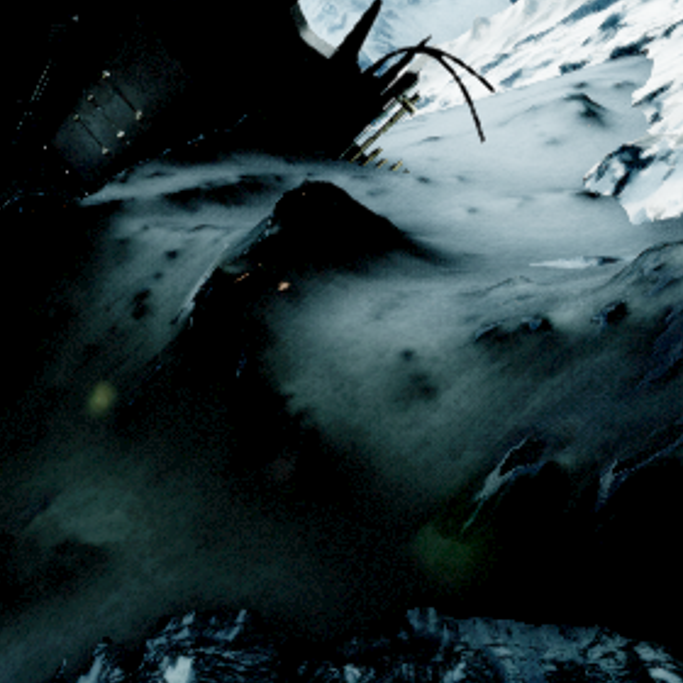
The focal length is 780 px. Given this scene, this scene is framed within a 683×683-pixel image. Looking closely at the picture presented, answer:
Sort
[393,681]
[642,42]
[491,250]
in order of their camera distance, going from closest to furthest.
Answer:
[393,681], [491,250], [642,42]

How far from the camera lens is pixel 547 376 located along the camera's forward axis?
2.17m

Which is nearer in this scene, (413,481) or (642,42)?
(413,481)

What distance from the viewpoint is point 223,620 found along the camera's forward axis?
189 centimetres

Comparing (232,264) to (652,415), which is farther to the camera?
(232,264)

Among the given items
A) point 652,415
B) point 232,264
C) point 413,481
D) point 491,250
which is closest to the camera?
point 652,415

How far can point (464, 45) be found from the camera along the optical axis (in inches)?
734

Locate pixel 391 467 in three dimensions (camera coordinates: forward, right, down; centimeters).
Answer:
(217, 12, 35)

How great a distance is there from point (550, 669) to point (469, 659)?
0.15 meters

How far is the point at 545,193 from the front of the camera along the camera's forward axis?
176 inches

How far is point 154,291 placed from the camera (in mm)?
3155

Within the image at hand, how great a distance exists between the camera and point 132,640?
6.39 feet

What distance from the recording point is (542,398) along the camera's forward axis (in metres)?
2.11

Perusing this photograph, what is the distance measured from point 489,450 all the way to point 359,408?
1.34ft

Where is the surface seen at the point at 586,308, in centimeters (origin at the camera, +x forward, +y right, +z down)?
(231, 63, -7)

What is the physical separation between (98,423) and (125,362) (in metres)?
0.29

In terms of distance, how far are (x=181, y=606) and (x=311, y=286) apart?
4.00ft

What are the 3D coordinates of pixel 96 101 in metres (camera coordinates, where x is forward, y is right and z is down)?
(6.24, -1.99, -1.91)

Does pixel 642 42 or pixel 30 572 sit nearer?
pixel 30 572

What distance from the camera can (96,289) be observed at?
10.8 ft

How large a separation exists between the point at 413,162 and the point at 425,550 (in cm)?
361

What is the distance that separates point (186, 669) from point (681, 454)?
1053 millimetres

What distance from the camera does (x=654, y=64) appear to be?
669cm
